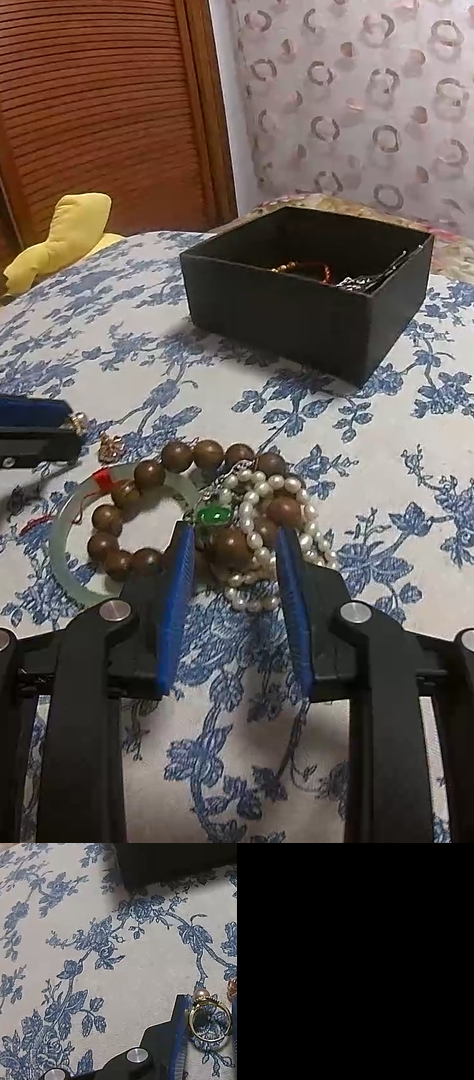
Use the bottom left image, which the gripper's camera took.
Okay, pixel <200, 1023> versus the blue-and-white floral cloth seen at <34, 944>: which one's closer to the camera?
Pixel <200, 1023>.
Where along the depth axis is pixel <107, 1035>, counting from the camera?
142 millimetres.
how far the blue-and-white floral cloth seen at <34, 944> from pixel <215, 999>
134 millimetres.
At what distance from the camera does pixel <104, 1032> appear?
143 millimetres.
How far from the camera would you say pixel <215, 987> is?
140 millimetres.
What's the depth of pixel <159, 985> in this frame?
151 millimetres.
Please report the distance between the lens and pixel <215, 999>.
136 millimetres.
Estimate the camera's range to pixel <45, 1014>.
160 millimetres.
